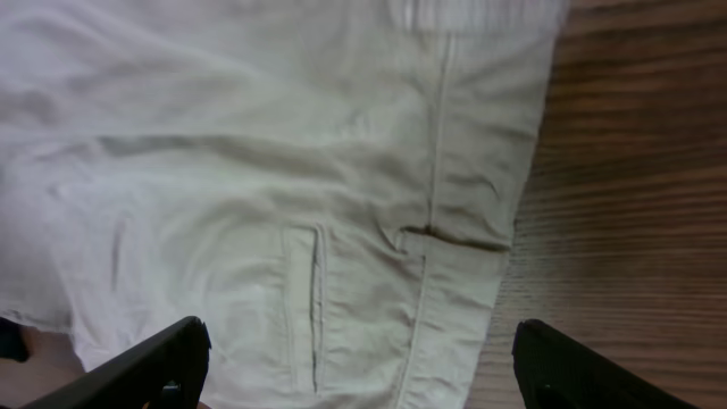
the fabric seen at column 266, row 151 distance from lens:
201 millimetres
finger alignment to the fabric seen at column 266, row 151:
52 millimetres to the left and 13 millimetres up
